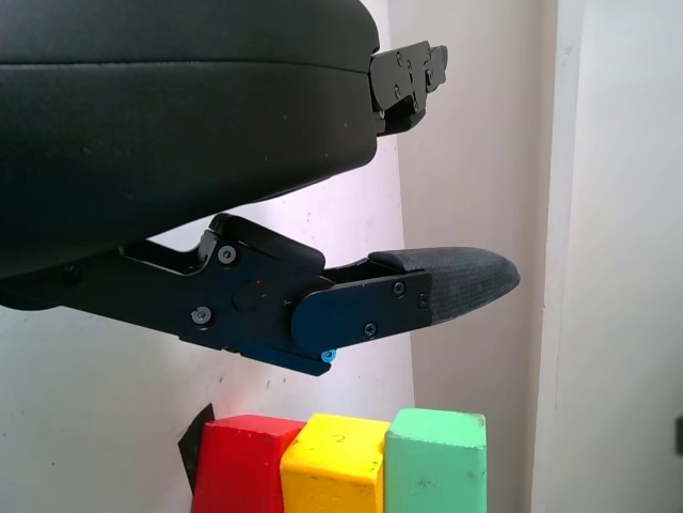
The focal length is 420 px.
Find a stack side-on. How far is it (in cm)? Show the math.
Pixel: (332, 464)
Edge pixels: (199, 460), (486, 460)
Apparent size = 486 - 199 = 287 px
Physical size ≈ 13.4 cm
Distance = focal length · physical size / apparent size = 420 · 13.4 / 287 = 19.6 cm
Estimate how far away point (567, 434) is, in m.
0.783
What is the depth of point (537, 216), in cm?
53.5
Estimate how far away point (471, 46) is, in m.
0.499
